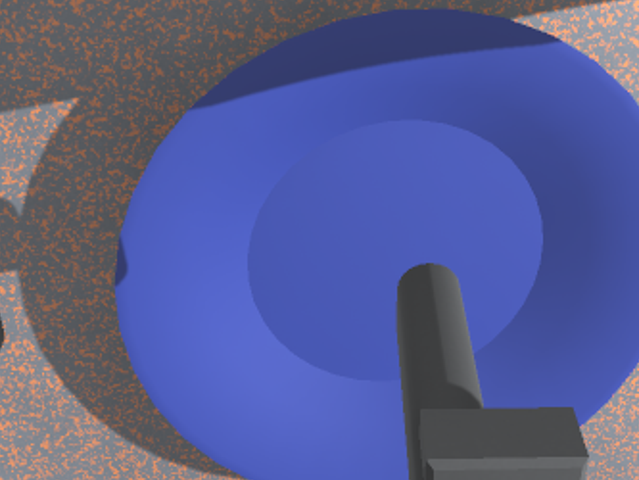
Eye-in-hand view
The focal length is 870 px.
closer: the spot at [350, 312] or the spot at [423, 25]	the spot at [423, 25]
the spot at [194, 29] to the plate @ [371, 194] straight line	6.1 cm
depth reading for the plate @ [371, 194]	22.5 cm
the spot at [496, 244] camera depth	23.6 cm
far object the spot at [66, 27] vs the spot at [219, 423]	the spot at [219, 423]
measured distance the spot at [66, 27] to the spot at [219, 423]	11.0 cm
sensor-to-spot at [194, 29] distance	20.4 cm
